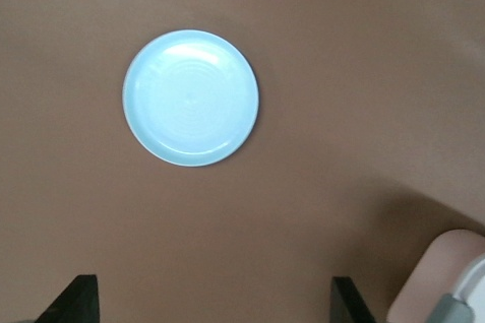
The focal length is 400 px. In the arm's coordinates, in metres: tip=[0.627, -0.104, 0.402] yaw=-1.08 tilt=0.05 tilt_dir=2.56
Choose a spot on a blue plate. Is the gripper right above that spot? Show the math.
Blue plate: pixel (190, 95)
Going straight down, the gripper lands at: (243, 161)
Gap right in the picture ≈ -0.073 m
Gap up in the picture ≈ 0.095 m
Picture right, in the arm's axes = (cos(yaw), sin(yaw)) = (cos(-1.08), sin(-1.08)) = (0.471, -0.882)
Picture up, in the arm's axes = (-sin(yaw), cos(yaw)) = (0.882, 0.471)
Move = gap right × picture right + gap up × picture up = -0.073 × (0.471, -0.882) + 0.095 × (0.882, 0.471) = (0.049, 0.109) m
New position = tip + move = (0.627, -0.104) + (0.049, 0.109) = (0.676, 0.005) m
Length of the move = √(0.049² + 0.109²) = 0.120 m
Lined up (within 0.02 m)? 0.120 ≥ 0.02, so no
